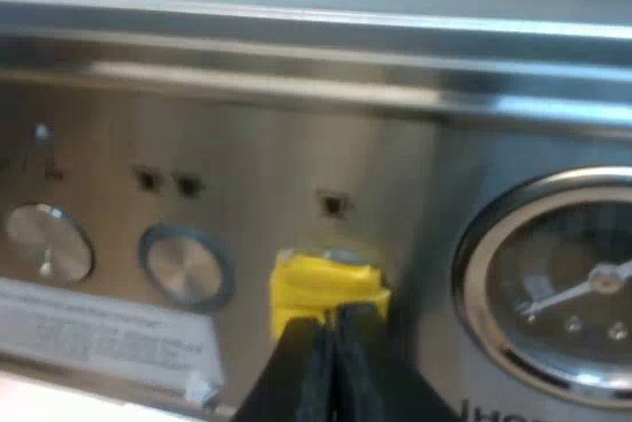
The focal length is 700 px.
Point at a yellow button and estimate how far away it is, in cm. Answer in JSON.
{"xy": [322, 281], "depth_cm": 12.1}
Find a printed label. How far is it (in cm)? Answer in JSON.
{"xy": [81, 336], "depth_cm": 15.8}
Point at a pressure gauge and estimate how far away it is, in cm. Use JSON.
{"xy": [587, 287], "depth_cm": 11.3}
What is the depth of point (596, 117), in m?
0.09
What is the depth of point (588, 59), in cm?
8.9
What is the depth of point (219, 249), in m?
0.13
